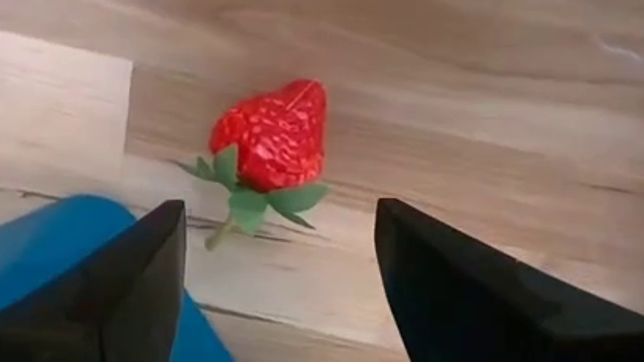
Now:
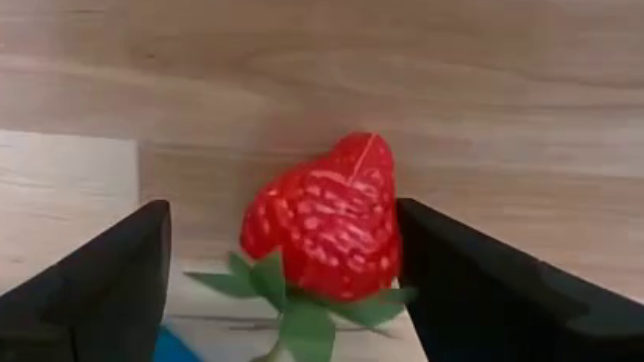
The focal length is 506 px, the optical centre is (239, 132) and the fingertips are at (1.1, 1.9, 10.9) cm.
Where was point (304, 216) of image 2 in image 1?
[253, 124]
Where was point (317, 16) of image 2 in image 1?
out of view
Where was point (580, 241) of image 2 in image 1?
[447, 190]
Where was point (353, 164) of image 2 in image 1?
[293, 97]
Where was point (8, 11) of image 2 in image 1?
out of view
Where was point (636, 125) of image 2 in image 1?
[497, 103]
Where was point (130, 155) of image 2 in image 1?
[126, 72]
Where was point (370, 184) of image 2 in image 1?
[303, 112]
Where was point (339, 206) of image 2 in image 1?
[278, 121]
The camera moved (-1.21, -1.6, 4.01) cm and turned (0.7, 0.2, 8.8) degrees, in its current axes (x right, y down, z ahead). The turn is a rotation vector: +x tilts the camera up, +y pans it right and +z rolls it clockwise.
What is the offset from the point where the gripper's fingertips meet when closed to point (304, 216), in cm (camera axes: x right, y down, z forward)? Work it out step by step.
Match in image 1: (253, 124)
Lens distortion: small
Corrected for the turn = (253, 124) rotated by (-0.7, -0.2, -8.8) degrees = (250, 128)
Parallax in y = 128 - 216 = -88 px
Pixels from centre = 128 - 132 = -4 px
Depth = (focal length * move down - pixels from centre * move ahead) / parallax = (506 * (-1.6) - (-4) * 4.01) / (-88) = (-809.6 - (-16.04)) / (-88) = -793.56 / (-88) = 9.0 cm
Right of the camera = (x - centre x) * depth / focal length = (304 - 239) * 9.0 / 506 = 1.2 cm
Down from the camera = (y - centre y) * depth / focal length = (216 - 132) * 9.0 / 506 = 1.5 cm
From the fingertips = (right, down, depth) - fingertips = (1.2, 1.5, 9.0) - (1.1, 1.9, 10.9) = (0.1, -0.4, -1.9) cm
Would the fingertips close on that exact spot? maybe
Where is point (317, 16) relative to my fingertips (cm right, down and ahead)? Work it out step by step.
Match in image 1: out of view, so can't triangulate
Depth by eye ≈ 9.8 cm
Right of the camera = (x - centre x) * depth / focal length = (317 - 239) * 9.8 / 506 = 1.5 cm
Down from the camera = (y - centre y) * depth / focal length = (16 - 132) * 9.8 / 506 = -2.2 cm
From the fingertips = (right, down, depth) - fingertips = (1.5, -2.2, 9.8) - (1.1, 1.9, 10.9) = (0.4, -4.1, -1.1) cm
Would the fingertips close on that exact spot? no
